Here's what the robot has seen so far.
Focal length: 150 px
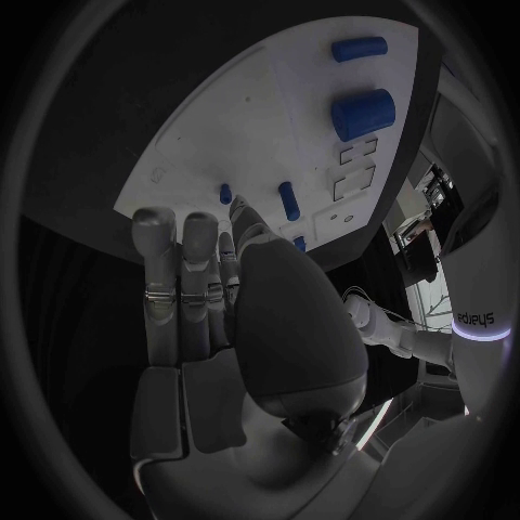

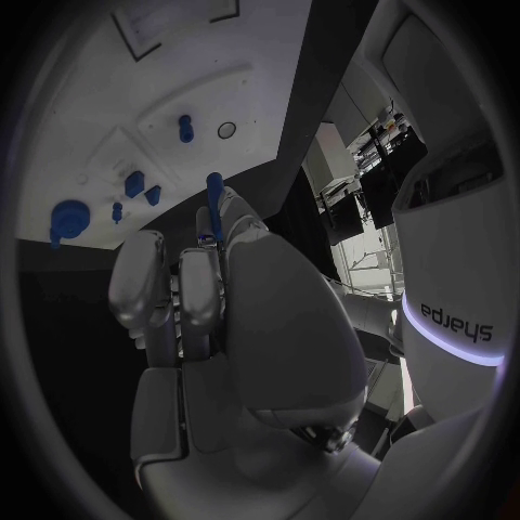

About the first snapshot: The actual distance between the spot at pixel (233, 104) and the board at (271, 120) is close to 3 cm.
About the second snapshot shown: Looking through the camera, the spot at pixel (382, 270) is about 283 cm away.
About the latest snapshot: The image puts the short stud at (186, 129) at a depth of 10 cm.
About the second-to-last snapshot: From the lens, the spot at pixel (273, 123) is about 10 cm away.
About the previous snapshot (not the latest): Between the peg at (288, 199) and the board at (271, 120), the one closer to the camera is the board.
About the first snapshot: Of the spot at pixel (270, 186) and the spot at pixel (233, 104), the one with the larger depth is the spot at pixel (270, 186).
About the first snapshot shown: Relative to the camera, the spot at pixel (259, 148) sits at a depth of 12 cm.
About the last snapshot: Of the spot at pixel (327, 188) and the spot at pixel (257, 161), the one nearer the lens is the spot at pixel (257, 161).
